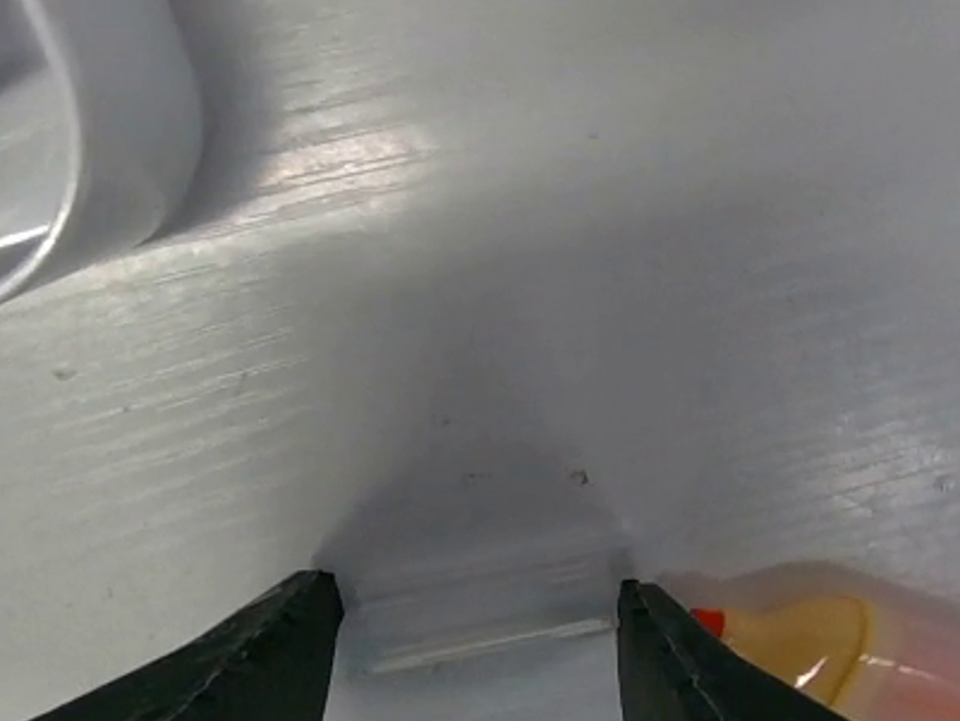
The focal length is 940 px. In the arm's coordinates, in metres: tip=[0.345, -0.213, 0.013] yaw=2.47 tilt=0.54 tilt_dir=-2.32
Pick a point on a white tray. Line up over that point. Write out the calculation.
White tray: at (46, 159)
Where the gripper would land: (469, 596)
Offset right in the image ~ -0.055 m
Offset up in the image ~ 0.066 m
Image right, in the arm's axes = (cos(yaw), sin(yaw)) = (cos(2.47), sin(2.47)) = (-0.783, 0.622)
Image up, in the arm's axes = (-sin(yaw), cos(yaw)) = (-0.622, -0.783)
Move = offset right * image right + offset up * image up = -0.055 * (-0.783, 0.622) + 0.066 * (-0.622, -0.783) = (0.002, -0.086) m
New position = tip + move = (0.345, -0.213) + (0.002, -0.086) = (0.347, -0.299) m
Length of the move = sqrt(0.002**2 + (-0.086)**2) = 0.086 m
Lined up before moving (within 0.02 m)? 0.086 >= 0.02, so no
